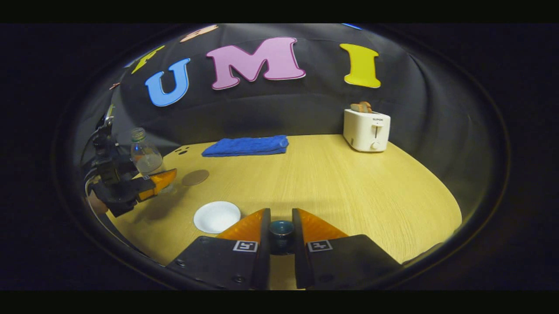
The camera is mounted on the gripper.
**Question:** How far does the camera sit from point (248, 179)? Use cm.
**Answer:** 35.9 cm

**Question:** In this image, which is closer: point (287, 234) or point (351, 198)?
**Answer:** point (287, 234)

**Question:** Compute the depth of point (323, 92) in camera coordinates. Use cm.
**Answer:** 49.6 cm

